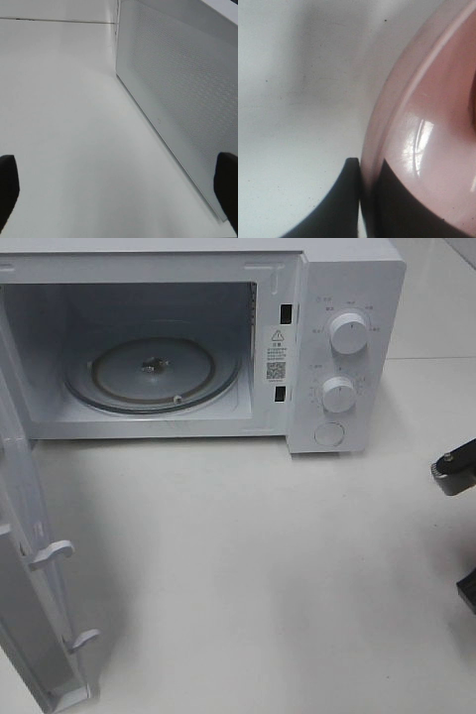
Prompt: How far does the camera sit from the pink plate at pixel (424, 148)?
(A) 48.5 cm
(B) 91.9 cm
(C) 25.6 cm
(D) 13.5 cm
Response: D

Prompt: Less than 7.8 cm between the lens and the surface at (366, 76)?
(A) Yes
(B) No
Response: B

Prompt: distance camera the surface at (473, 141)
(A) 22.7 cm
(B) 14.5 cm
(C) 35.7 cm
Response: B

Prompt: Tell me the distance from the camera to the surface at (324, 217).
(A) 6.9 cm
(B) 4.4 cm
Response: A

Prompt: I want to know how far the surface at (408, 16) is from the camera.
(A) 34.8 cm
(B) 17.2 cm
(C) 24.5 cm
Response: B

Prompt: Tell me the distance from the camera to the surface at (338, 82).
(A) 9.9 cm
(B) 27.7 cm
(C) 16.6 cm
Response: C

